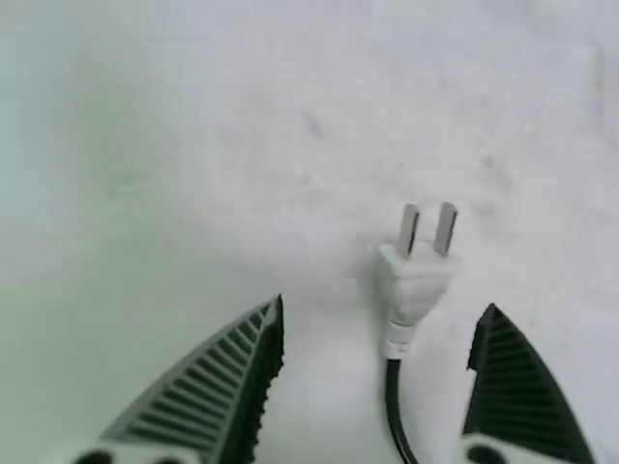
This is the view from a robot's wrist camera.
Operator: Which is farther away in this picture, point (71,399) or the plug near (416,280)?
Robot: point (71,399)
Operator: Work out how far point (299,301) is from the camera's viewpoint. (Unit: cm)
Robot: 15.9 centimetres
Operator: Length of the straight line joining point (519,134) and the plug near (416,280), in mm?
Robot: 53 millimetres
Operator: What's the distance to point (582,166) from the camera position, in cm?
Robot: 12.9 centimetres
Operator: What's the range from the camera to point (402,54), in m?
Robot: 0.131 metres
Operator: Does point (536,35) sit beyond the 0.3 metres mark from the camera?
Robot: no
